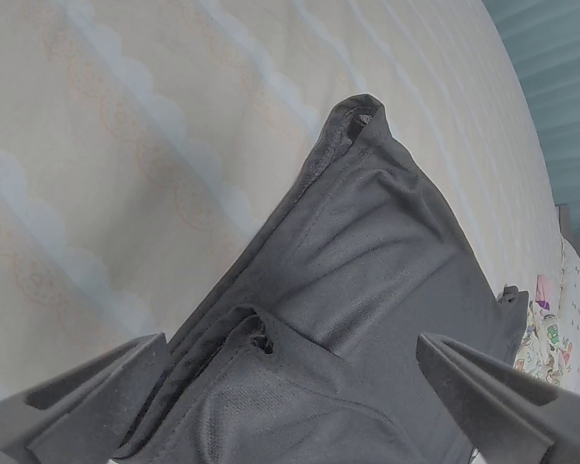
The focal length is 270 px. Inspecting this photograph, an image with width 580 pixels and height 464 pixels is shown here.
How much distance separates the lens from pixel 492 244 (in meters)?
0.359

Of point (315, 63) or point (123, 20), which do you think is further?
point (315, 63)

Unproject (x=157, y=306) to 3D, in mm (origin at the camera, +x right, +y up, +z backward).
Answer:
(-64, -37, -123)

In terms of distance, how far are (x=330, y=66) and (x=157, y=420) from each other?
0.831 ft

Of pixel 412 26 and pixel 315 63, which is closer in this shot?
pixel 315 63

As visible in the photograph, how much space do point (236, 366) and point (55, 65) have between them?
177 mm

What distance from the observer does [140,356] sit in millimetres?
76

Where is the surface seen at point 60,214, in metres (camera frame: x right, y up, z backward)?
(-0.102, 0.006, -0.099)

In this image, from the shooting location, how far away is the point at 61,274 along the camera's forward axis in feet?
0.325

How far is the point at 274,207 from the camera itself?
16.0 centimetres

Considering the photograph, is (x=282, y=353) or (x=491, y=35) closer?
(x=282, y=353)

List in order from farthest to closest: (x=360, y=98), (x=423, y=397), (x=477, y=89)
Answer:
(x=477, y=89) → (x=423, y=397) → (x=360, y=98)

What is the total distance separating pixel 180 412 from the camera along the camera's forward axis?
0.379ft

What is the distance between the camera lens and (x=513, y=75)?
67.8 cm

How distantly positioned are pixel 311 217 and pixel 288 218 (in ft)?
0.047

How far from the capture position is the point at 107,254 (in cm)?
11.1

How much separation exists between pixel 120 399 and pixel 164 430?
2.66 inches

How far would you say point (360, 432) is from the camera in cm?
18.4

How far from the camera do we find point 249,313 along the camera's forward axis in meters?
0.136

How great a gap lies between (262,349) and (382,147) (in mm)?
152

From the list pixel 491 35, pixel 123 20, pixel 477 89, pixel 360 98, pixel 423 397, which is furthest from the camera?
pixel 491 35

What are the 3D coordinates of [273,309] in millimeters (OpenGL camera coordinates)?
(-9, -43, -149)

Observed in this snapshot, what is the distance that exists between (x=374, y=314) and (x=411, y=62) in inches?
10.72
